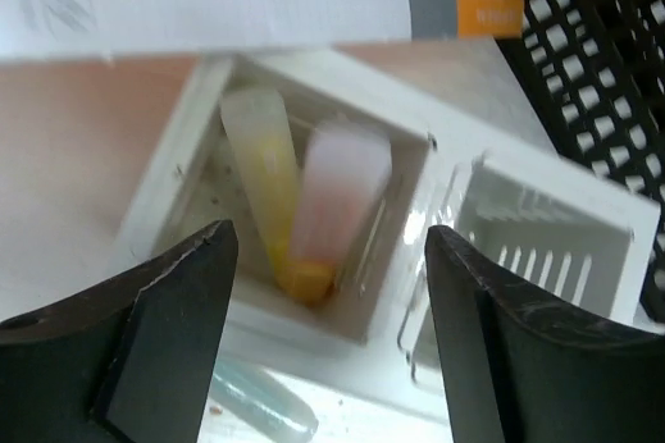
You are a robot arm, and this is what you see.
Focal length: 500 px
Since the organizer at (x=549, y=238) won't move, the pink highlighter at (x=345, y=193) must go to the right in the image to meet it.
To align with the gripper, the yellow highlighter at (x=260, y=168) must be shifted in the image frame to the right.
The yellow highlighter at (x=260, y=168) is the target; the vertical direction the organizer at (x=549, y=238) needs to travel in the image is up.
